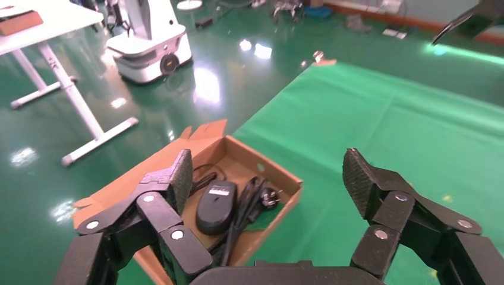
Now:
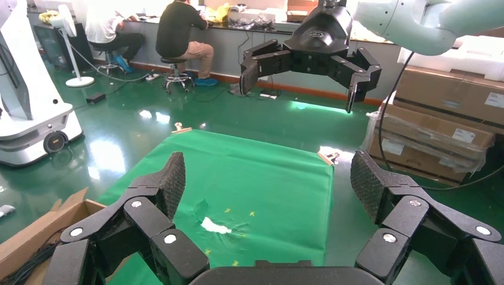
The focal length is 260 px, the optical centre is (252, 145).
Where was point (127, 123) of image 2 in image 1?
[229, 52]
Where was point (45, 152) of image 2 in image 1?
[161, 73]
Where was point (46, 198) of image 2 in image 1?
[160, 116]
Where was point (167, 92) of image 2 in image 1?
[273, 21]
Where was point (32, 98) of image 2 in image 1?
[153, 17]
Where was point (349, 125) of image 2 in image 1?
out of view
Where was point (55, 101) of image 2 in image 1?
[171, 22]
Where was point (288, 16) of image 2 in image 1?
out of view
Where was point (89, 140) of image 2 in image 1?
[196, 66]
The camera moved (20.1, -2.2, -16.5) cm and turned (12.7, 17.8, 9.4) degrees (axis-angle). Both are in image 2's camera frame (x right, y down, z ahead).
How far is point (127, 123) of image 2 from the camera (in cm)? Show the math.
In image 1: (229, 52)
Lens distortion: small
Corrected for the turn = (229, 52) rotated by (-12.7, -17.8, -9.4) degrees = (135, 120)
Disparity in x = 135 − 127 = 8 px, too small to triangulate
Depth ≈ 277.8 cm
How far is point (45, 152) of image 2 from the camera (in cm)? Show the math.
In image 1: (161, 73)
Lens distortion: small
Corrected for the turn = (161, 73) rotated by (-12.7, -17.8, -9.4) degrees = (53, 150)
Disparity in x = 53 − 45 = 8 px, too small to triangulate
Depth ≈ 219.4 cm
